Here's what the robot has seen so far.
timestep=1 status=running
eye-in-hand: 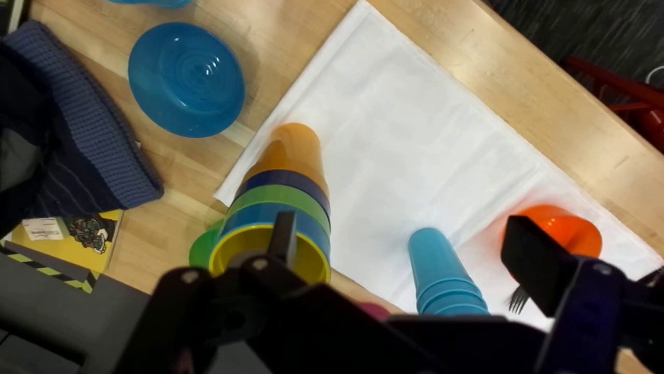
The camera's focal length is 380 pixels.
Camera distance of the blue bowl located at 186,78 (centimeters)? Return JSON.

{"answer_cm": 44.2}

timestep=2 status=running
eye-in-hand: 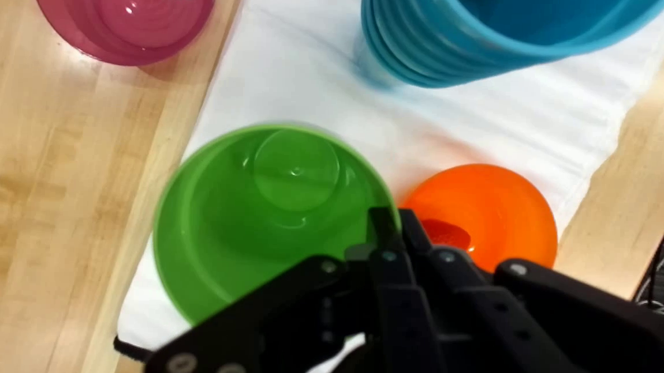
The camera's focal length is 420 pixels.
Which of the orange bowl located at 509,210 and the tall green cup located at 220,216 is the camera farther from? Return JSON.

{"answer": "orange bowl"}

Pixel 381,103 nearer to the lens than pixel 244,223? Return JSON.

{"answer": false}

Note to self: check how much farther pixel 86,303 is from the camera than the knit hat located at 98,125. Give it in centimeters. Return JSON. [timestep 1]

{"answer_cm": 169.8}

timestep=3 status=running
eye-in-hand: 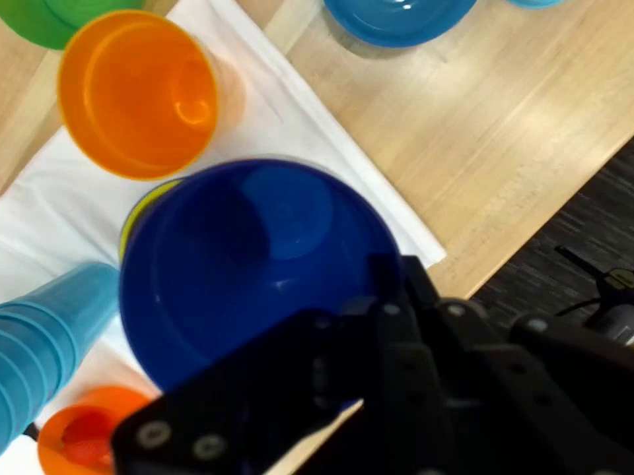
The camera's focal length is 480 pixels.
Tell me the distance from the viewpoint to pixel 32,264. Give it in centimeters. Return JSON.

{"answer_cm": 44.3}

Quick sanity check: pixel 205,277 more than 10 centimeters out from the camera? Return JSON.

{"answer": true}

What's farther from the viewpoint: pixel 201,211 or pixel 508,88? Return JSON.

{"answer": "pixel 508,88"}

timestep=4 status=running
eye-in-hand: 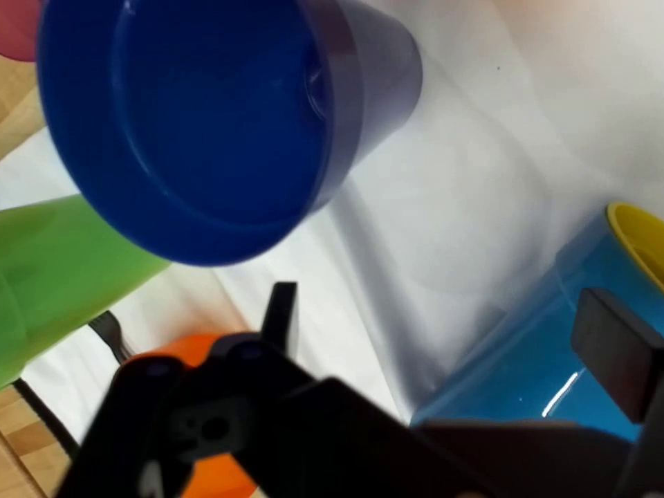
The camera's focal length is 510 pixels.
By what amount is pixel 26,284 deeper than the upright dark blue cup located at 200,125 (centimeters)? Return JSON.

{"answer_cm": 7.0}

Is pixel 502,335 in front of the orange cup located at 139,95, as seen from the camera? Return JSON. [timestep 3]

{"answer": true}

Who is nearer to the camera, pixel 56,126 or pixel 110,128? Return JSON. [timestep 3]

{"answer": "pixel 110,128"}

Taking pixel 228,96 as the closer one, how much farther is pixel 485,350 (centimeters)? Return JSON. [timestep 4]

{"answer_cm": 6.4}

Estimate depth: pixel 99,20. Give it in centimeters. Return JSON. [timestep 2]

{"answer_cm": 31.7}

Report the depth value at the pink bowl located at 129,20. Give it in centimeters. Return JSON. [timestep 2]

{"answer_cm": 31.9}

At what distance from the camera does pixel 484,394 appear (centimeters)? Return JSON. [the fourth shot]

{"answer_cm": 22.3}

